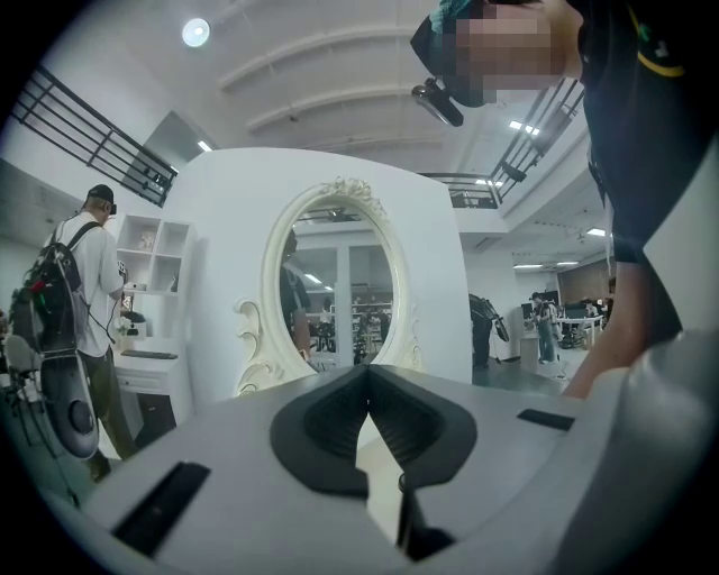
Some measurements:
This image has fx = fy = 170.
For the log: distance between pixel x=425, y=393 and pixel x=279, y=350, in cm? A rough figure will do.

36 cm

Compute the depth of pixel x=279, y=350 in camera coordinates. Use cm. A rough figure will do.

34 cm

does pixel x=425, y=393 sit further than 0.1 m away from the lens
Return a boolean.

False

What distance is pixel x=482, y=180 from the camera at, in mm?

2637 mm

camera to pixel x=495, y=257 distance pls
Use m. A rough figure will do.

3.15 m

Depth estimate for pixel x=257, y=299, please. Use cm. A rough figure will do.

33 cm

